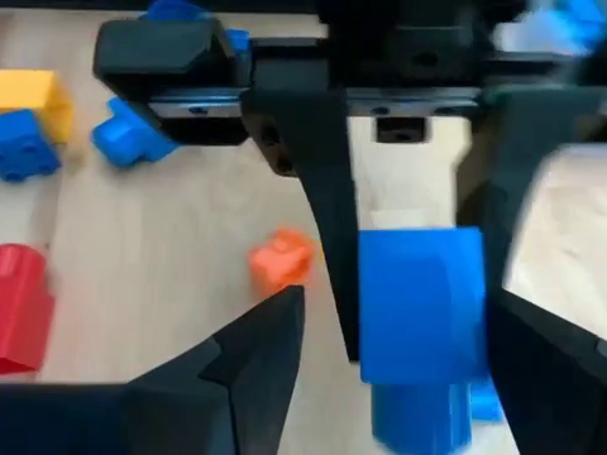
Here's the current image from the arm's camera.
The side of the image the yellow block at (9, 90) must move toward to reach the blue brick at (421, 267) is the right.
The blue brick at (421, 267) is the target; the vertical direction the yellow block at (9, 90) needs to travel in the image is down.
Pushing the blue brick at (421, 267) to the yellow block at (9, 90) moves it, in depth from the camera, farther
